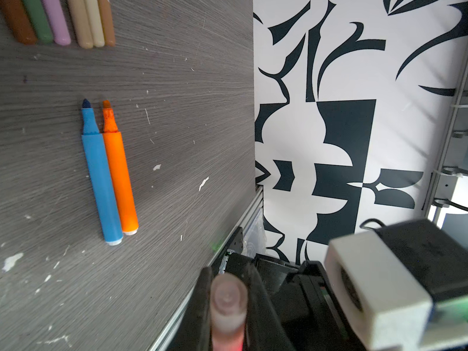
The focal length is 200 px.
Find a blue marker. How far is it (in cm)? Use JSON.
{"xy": [94, 143], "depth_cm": 16.1}
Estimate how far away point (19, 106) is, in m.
0.13
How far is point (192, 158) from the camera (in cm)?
30.7
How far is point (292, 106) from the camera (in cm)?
56.9
